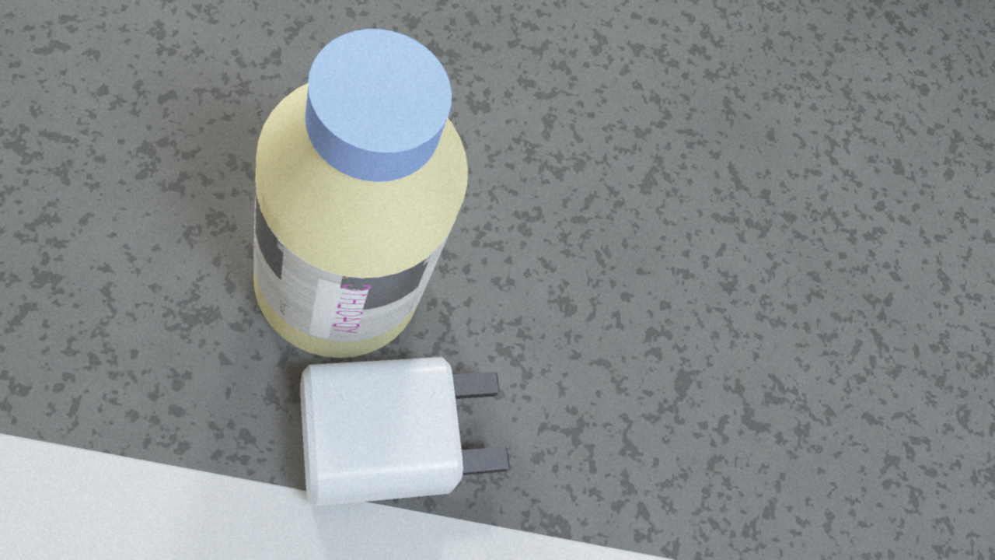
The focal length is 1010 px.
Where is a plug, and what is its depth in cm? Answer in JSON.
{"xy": [389, 429], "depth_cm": 27.0}
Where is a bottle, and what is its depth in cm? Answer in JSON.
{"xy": [355, 194], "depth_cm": 22.0}
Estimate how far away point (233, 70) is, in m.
0.33
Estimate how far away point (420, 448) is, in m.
0.27
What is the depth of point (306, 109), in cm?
21.4
